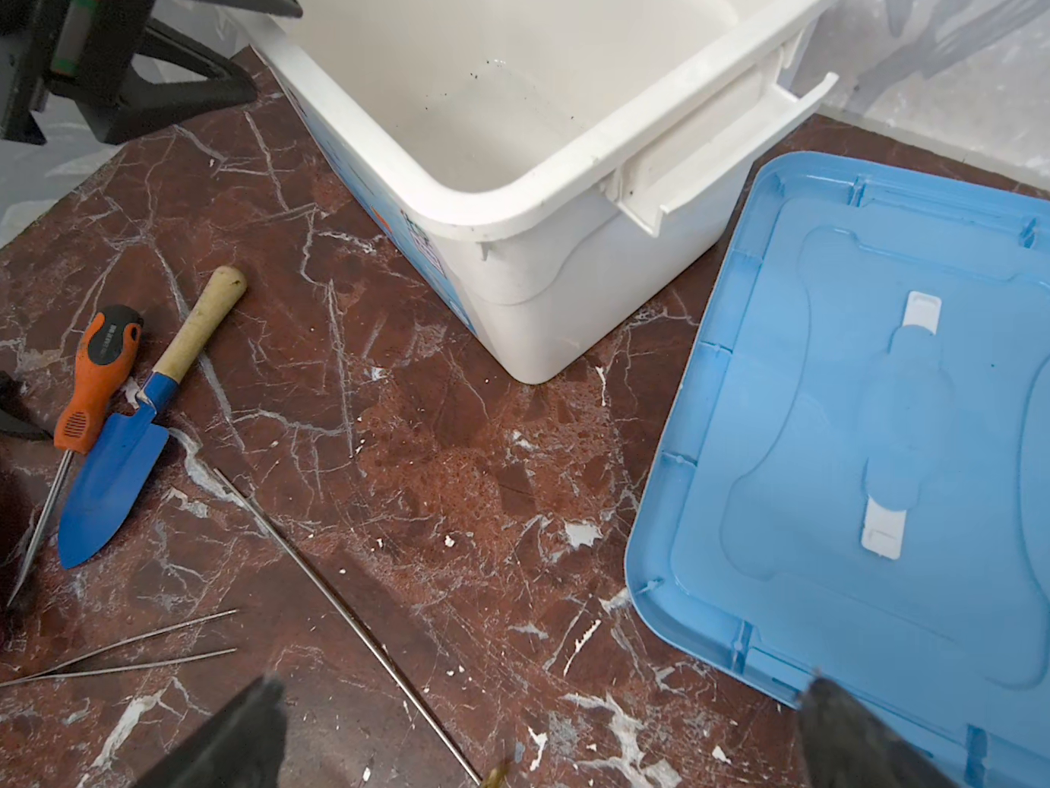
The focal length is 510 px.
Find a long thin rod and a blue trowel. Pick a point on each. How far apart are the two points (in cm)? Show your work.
Long thin rod: pixel (410, 690), depth ≈ 27.5 cm
Blue trowel: pixel (131, 439), depth ≈ 34.5 cm
Gap across the image ≈ 23.8 cm
Depth gap = 34.5 - 27.5 = 7.0 cm
Straight-line distance = sqrt(gap across the image^2 + depth gap^2) = sqrt(23.8^2 + 7.0^2) = 24.8 cm
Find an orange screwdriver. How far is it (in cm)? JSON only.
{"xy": [111, 335], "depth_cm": 36.0}
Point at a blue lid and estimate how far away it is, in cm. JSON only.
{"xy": [912, 522], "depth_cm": 27.6}
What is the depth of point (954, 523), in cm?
27.3
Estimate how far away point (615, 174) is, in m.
0.20
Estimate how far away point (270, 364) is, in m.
0.37
